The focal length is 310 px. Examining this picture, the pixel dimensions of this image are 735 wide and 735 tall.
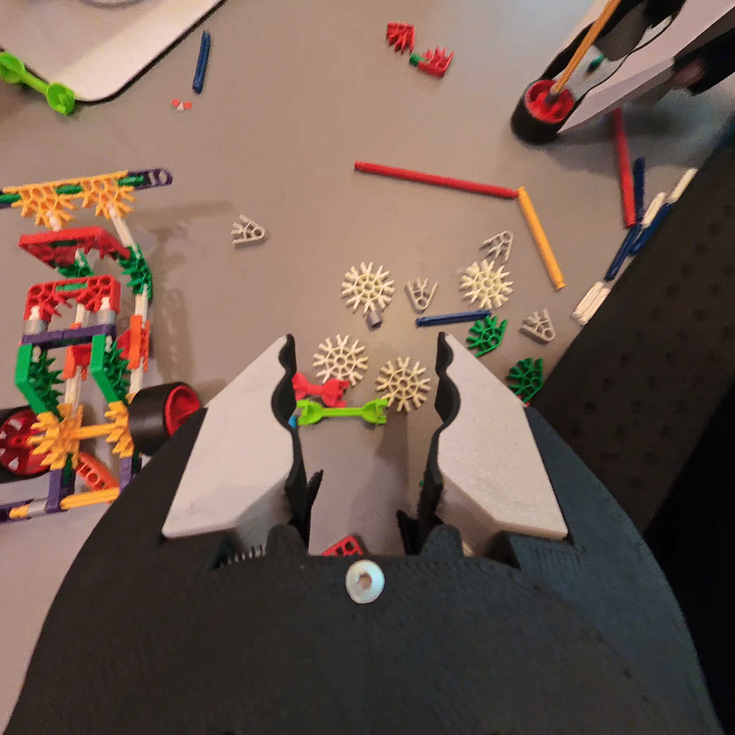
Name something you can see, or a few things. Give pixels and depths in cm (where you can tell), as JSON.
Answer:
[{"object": "counter", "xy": [302, 167], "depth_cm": 24.4}, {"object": "part-built model", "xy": [75, 346]}]

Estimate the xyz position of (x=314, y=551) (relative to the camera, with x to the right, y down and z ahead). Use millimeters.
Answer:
(-35, 119, 200)

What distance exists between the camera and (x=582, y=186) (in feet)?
0.830

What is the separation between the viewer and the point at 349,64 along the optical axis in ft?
0.855

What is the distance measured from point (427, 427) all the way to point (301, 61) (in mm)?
317

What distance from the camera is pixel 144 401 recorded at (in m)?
0.171

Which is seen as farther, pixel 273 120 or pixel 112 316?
pixel 273 120

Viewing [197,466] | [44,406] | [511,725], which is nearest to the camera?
[511,725]

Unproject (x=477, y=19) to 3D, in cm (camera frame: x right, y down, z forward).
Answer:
(9.8, -30.9, 27.4)

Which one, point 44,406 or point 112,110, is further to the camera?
point 112,110

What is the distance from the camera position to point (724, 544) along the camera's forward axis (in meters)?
0.169

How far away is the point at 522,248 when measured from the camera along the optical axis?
242mm

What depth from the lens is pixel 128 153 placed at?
0.238 m

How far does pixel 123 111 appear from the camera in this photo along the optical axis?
0.243m

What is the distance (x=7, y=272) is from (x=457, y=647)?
13.29 inches

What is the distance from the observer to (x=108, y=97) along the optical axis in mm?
244

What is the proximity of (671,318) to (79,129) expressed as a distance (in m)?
0.462

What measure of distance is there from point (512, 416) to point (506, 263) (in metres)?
0.191
